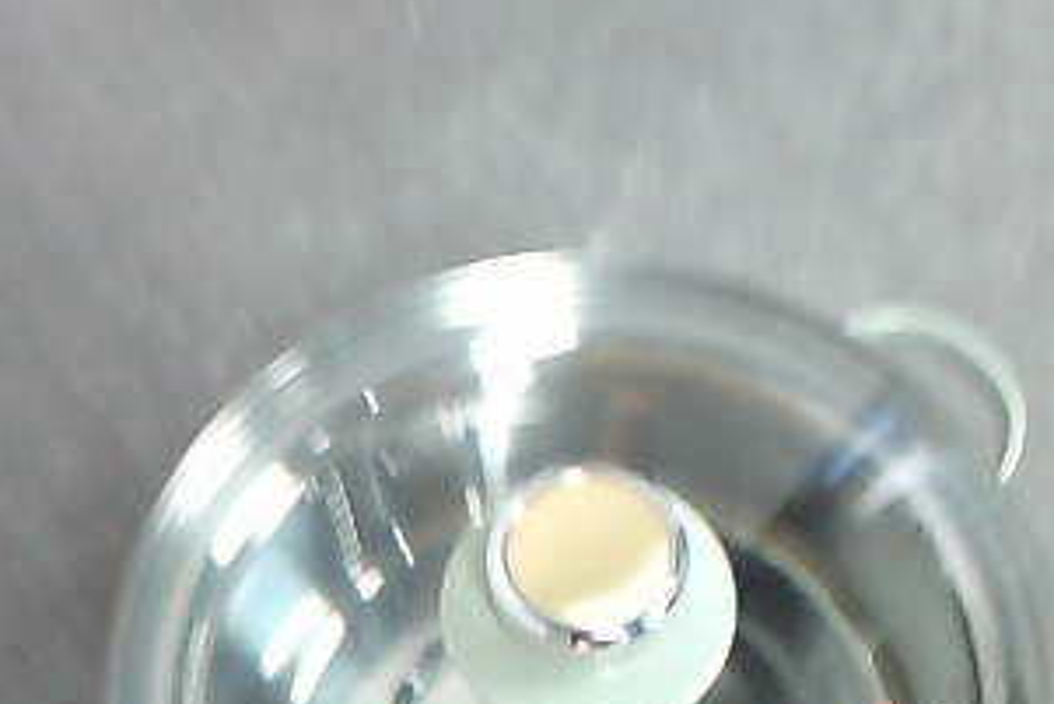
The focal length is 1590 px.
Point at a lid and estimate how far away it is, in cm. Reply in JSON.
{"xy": [576, 506], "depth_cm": 36.6}
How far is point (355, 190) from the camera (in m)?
0.647
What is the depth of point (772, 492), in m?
0.491
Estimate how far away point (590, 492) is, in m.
0.368
